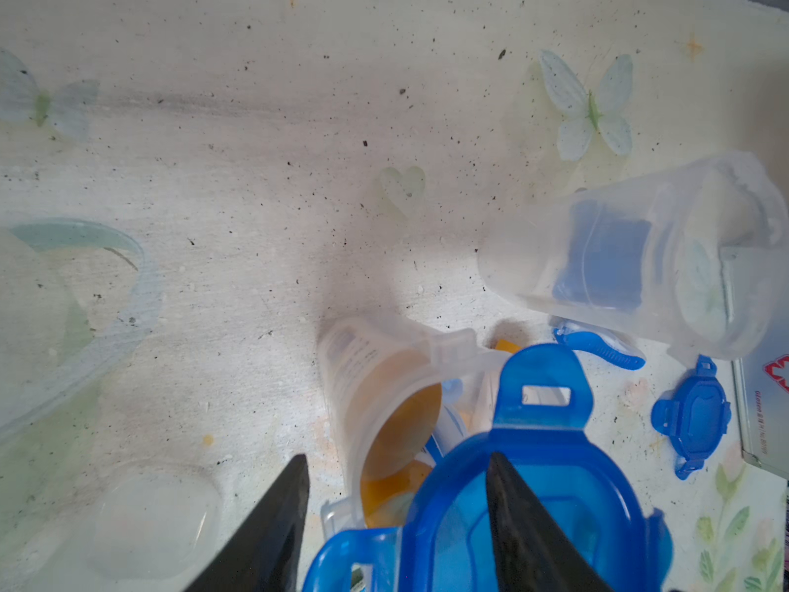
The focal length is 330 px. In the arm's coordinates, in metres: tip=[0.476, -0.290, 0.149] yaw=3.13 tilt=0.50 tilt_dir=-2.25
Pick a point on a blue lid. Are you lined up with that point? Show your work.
Blue lid: at (692, 418)
Spot straight below the gripper: (335, 349)
Offset right in the image ≈ 0.366 m
Offset up in the image ≈ -0.098 m
Image right, in the arm's axes = (cos(yaw), sin(yaw)) = (cos(3.13), sin(3.13)) = (-1.000, 0.012)
Image up, in the arm's axes = (-sin(yaw), cos(yaw)) = (-0.012, -1.000)
Move = offset right · image right + offset up · image up = 0.366 · (-1.000, 0.012) + (-0.098) · (-0.012, -1.000) = (-0.365, 0.102) m
Target = tip + move = (0.476, -0.290) + (-0.365, 0.102) = (0.111, -0.188) m
Length of the move = √((-0.365)² + 0.102²) = 0.379 m
Lined up (within 0.02 m)? 0.379 ≥ 0.02, so no
